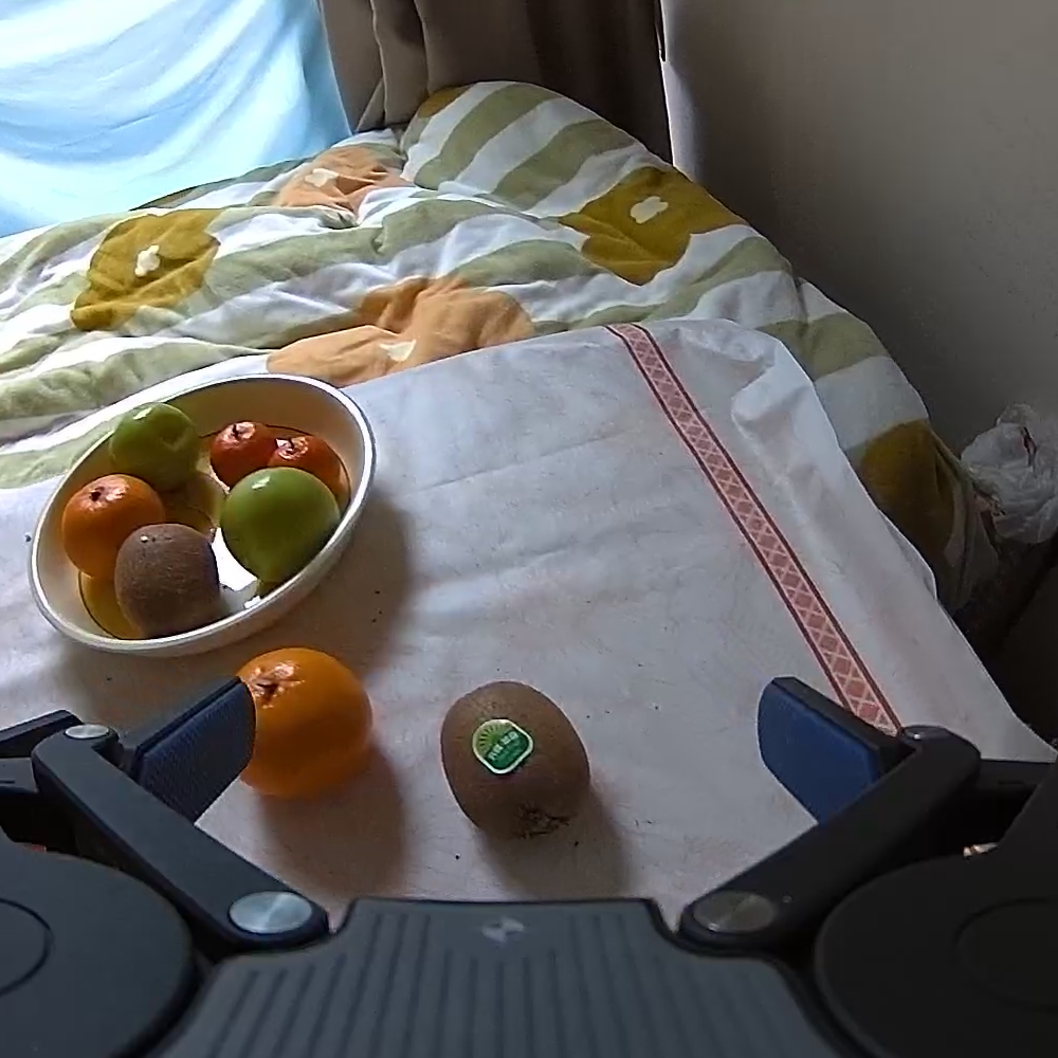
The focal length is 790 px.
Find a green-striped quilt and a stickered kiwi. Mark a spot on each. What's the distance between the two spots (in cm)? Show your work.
Green-striped quilt: at (277, 269), depth ≈ 93.0 cm
Stickered kiwi: at (514, 774), depth ≈ 25.9 cm
Gap across the image ≈ 47.1 cm
Depth gap = 93.0 - 25.9 = 67.1 cm
Total distance = √(gap across the image² + depth gap²) = √(47.1² + 67.1²) = 82.0 cm
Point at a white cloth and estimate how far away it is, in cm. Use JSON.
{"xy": [595, 502], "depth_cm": 39.7}
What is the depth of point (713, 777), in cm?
28.4
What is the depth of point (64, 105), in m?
1.303
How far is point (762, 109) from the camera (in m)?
1.095
